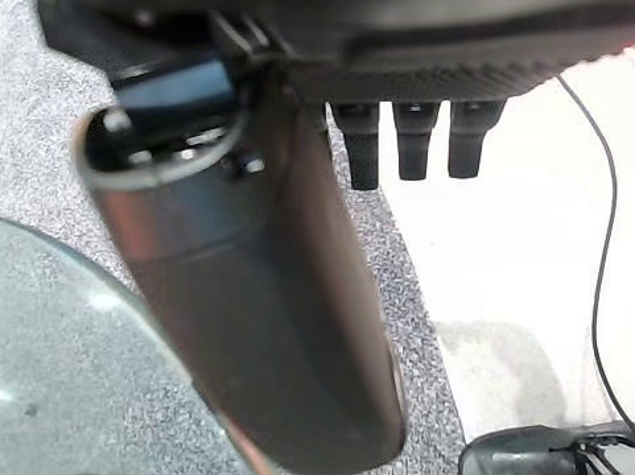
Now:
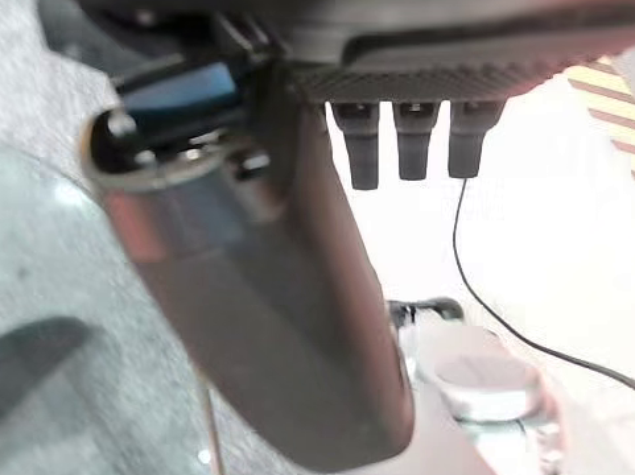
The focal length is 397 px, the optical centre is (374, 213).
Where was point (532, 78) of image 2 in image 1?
on the gripper
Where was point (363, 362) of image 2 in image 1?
on the gripper
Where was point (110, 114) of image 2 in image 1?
on the gripper
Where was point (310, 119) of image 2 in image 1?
on the gripper
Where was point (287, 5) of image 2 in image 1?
on the gripper
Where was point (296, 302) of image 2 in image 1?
on the gripper
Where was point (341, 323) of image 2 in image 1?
on the gripper
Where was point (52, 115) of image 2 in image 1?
hidden
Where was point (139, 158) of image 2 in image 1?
on the gripper
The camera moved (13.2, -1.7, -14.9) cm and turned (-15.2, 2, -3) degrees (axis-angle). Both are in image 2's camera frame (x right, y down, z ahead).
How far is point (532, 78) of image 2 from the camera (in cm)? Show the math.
Match in image 1: it moves with the camera, so can't triangulate
Estimated depth ≈ 6.7 cm
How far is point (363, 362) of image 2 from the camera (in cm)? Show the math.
Match in image 1: it moves with the camera, so can't triangulate
Estimated depth ≈ 7.5 cm
